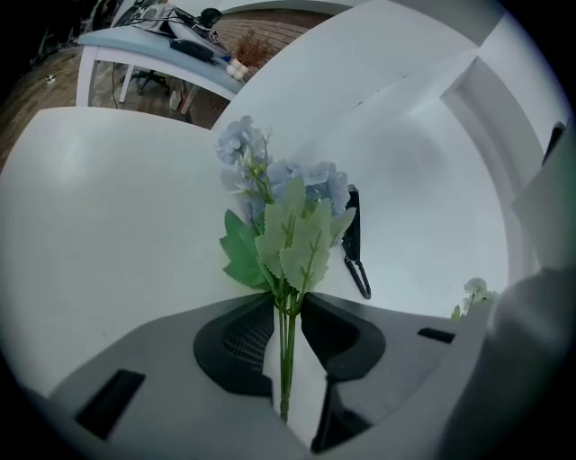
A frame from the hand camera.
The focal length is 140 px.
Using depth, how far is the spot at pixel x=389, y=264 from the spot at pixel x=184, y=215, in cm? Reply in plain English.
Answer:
52.8 cm
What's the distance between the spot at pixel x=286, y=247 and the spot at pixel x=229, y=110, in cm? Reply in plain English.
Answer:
Roughly 61.6 cm in a straight line.
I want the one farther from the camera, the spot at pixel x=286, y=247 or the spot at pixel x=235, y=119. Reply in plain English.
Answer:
I'd go with the spot at pixel x=235, y=119.
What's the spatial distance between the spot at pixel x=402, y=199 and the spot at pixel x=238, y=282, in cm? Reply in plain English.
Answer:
roughly 47.7 cm
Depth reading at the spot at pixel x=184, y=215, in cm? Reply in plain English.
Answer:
8.9 cm from the camera.
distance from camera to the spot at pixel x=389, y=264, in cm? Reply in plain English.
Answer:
It's roughly 38.2 cm from the lens.
